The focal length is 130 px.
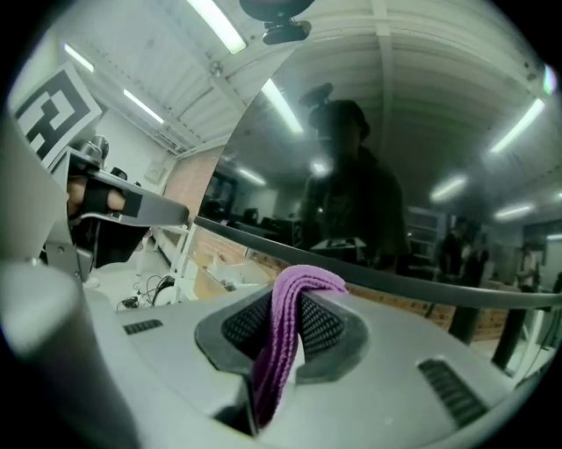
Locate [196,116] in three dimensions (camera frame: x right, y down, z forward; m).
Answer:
(-1.900, -2.302, 2.072)

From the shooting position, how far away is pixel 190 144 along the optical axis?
2.877 meters

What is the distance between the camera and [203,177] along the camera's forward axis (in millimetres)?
2366

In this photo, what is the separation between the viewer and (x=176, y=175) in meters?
3.267

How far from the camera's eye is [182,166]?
3320 mm

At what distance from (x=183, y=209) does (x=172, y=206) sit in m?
0.013

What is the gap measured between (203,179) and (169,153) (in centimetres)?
318.9

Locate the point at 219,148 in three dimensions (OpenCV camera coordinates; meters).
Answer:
(-1.391, -1.603, 2.477)

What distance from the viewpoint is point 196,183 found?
2.425 metres

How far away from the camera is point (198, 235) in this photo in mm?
743

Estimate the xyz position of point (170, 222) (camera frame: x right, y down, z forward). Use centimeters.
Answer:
(-13.3, 0.0, 12.7)

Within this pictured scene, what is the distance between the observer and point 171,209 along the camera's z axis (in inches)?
5.02

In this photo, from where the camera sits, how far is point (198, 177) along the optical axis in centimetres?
248.1

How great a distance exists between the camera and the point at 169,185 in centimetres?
339.0
